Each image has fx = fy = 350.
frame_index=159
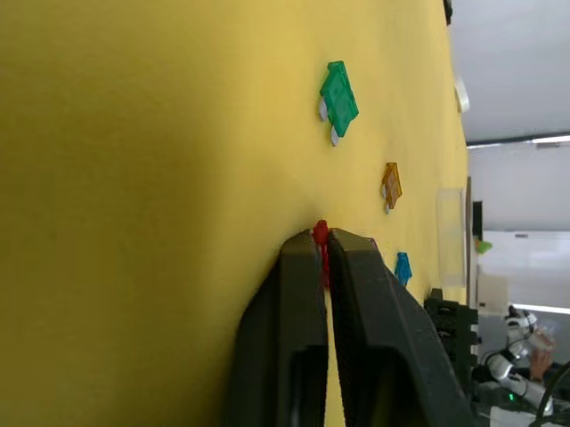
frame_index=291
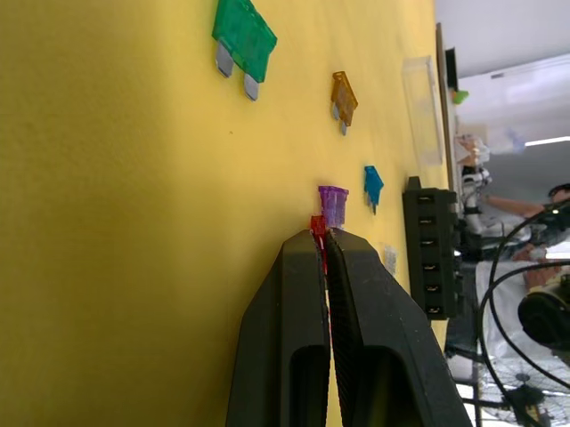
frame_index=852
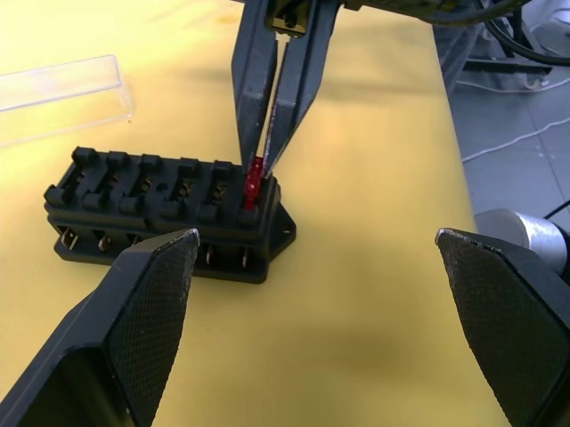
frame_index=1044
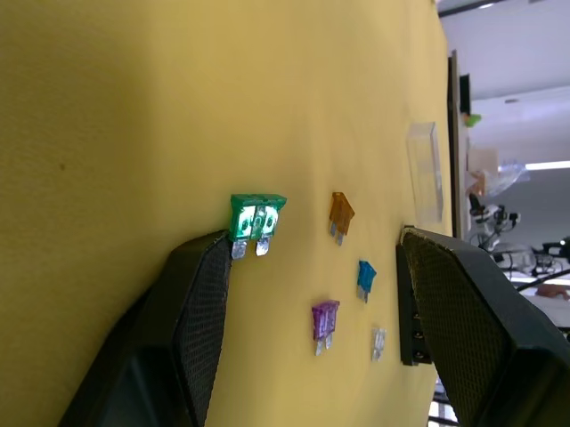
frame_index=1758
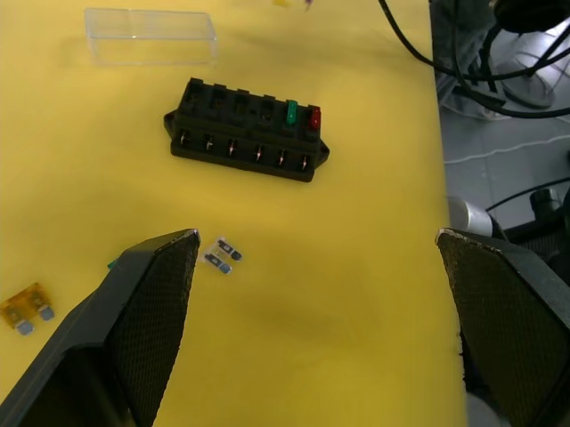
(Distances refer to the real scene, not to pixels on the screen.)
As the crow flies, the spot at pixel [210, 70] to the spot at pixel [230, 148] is 4 inches.
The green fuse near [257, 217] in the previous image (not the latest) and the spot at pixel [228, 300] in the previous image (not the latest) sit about 1 inch from each other.
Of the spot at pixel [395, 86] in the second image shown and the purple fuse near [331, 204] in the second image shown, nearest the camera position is the purple fuse near [331, 204] in the second image shown.
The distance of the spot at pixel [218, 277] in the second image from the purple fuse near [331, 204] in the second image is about 2 inches.
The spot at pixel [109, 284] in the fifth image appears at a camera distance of 3 inches.
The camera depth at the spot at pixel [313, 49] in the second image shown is 5 inches.
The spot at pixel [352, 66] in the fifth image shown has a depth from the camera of 12 inches.
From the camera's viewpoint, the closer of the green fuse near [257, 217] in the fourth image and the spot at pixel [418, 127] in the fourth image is the green fuse near [257, 217] in the fourth image.
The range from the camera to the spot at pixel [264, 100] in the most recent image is 9 inches.
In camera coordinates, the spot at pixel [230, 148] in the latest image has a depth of 8 inches.
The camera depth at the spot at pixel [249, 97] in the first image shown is 3 inches.
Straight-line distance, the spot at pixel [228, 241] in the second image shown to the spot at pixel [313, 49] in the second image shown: 3 inches.
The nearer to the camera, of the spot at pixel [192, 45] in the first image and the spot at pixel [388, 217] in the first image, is the spot at pixel [192, 45] in the first image.
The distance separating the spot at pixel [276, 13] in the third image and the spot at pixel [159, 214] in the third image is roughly 3 inches.
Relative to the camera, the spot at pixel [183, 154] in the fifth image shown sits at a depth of 8 inches.
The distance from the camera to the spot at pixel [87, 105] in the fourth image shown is 3 inches.
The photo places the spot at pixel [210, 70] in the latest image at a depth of 11 inches.
